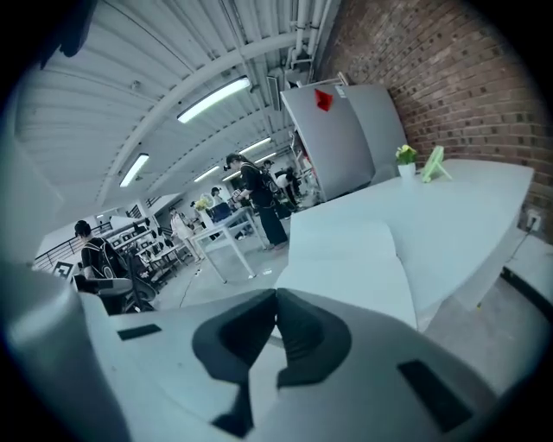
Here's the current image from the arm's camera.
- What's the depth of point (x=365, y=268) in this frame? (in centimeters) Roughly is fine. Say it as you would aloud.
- eighteen centimetres
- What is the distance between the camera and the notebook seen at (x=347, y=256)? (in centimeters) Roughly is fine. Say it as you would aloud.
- twenty-three centimetres
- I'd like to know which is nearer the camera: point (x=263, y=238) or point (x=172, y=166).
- point (x=263, y=238)
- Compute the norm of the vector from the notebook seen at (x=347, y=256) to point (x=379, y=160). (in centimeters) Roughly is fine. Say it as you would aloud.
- one hundred fourteen centimetres
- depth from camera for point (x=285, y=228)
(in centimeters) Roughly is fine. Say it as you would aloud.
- two hundred eighty centimetres
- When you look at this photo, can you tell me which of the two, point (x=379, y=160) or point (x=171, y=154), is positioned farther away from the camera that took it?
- point (x=171, y=154)
